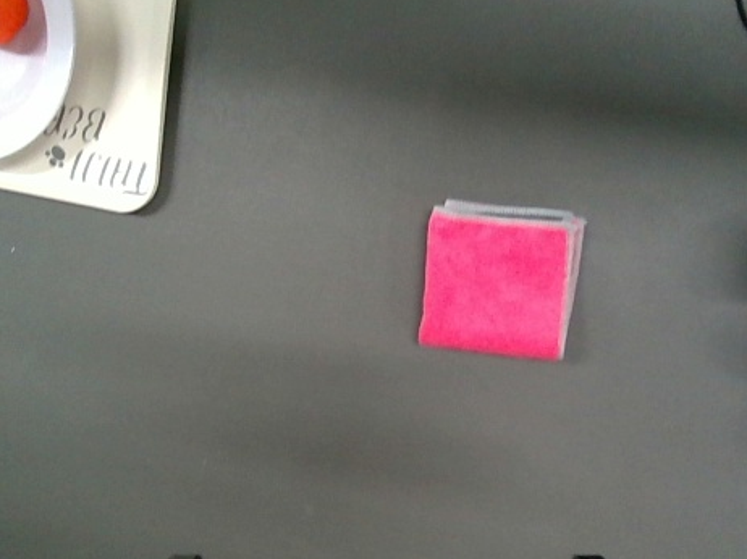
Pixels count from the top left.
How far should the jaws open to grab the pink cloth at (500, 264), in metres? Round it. about 0.12 metres
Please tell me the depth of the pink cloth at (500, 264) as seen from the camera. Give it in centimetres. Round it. about 51 centimetres
